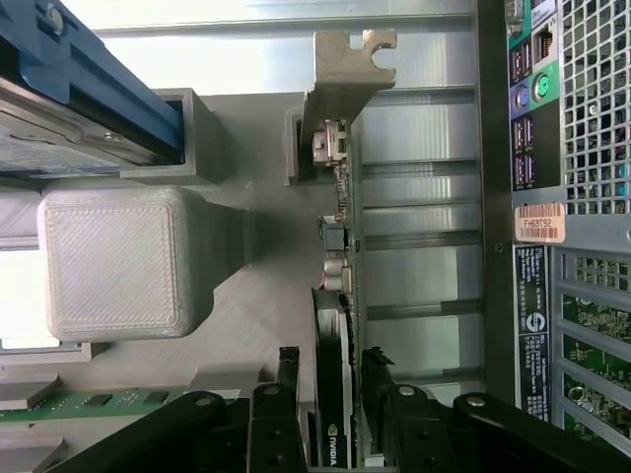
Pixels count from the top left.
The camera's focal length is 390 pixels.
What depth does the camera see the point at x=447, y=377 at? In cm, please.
22.4 centimeters.
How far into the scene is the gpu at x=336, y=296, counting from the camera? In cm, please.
14.8 centimeters.
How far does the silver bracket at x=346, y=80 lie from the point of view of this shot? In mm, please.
89 millimeters.
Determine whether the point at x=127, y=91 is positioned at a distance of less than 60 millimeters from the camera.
No.
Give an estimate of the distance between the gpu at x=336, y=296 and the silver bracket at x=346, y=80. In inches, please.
3.2 inches.
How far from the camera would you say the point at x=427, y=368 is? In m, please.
0.223 meters.
